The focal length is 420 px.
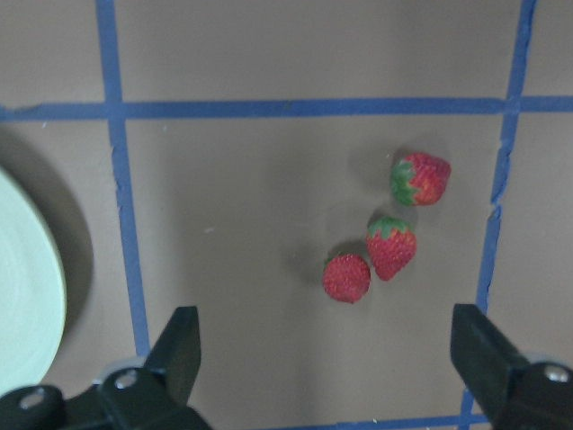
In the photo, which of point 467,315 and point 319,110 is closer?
point 467,315

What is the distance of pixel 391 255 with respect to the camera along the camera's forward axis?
250mm

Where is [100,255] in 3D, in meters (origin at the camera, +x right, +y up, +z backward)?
(-0.118, -0.025, -0.269)

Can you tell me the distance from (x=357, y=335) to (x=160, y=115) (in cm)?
19.7

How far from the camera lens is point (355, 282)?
25.5 cm

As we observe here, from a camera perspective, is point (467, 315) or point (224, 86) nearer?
point (467, 315)

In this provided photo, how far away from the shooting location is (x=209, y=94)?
243mm

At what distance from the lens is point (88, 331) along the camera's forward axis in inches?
11.20

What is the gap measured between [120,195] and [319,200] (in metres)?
0.123

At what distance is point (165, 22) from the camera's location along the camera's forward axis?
231 millimetres

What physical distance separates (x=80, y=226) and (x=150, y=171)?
5.7cm

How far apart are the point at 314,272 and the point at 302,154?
0.262ft

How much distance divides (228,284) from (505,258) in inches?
7.48

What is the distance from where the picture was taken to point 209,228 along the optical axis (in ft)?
0.879

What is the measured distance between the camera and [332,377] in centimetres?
30.8

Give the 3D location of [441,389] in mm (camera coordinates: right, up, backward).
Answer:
(117, -133, -318)

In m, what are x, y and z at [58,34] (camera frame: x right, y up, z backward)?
(-0.124, 0.098, -0.230)

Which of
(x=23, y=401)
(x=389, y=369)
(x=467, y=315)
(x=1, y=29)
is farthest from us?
(x=389, y=369)

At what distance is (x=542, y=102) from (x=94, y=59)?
26.5cm

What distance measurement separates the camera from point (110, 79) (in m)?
0.238

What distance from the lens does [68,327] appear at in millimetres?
283

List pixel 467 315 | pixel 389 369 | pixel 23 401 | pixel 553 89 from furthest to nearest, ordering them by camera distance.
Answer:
pixel 389 369
pixel 553 89
pixel 467 315
pixel 23 401

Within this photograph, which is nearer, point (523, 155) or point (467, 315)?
point (467, 315)
